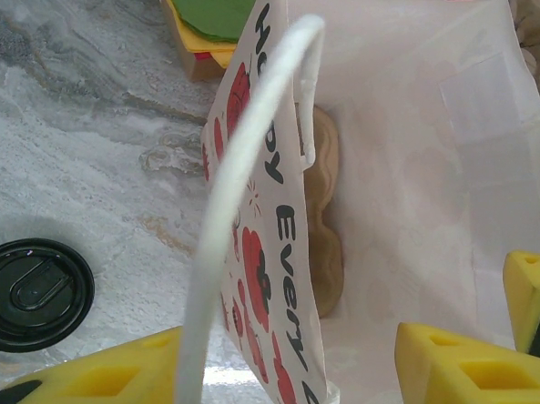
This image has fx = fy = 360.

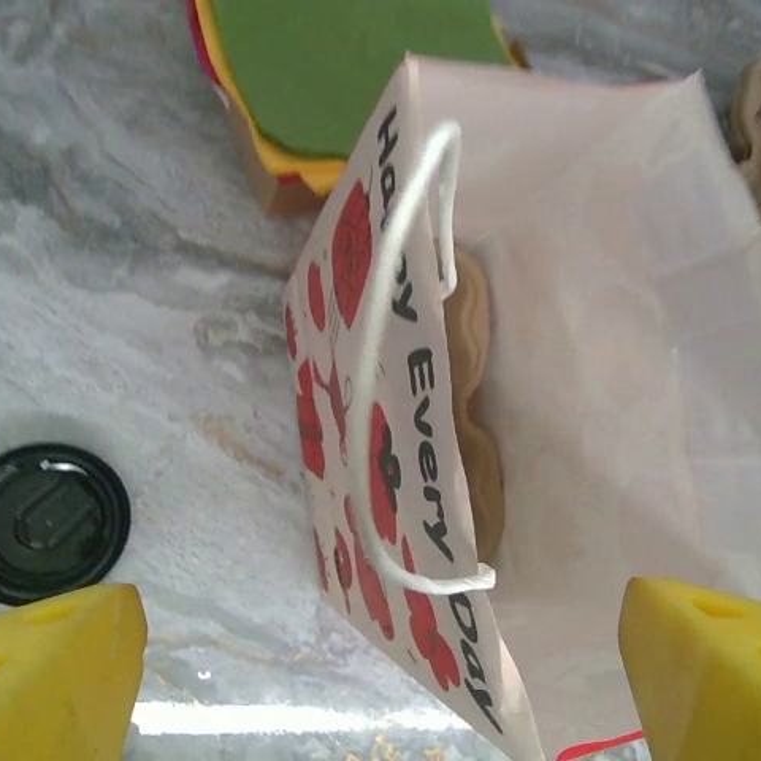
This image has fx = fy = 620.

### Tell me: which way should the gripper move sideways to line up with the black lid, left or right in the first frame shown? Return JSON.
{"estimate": "left"}

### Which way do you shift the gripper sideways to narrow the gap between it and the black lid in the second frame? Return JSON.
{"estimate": "left"}

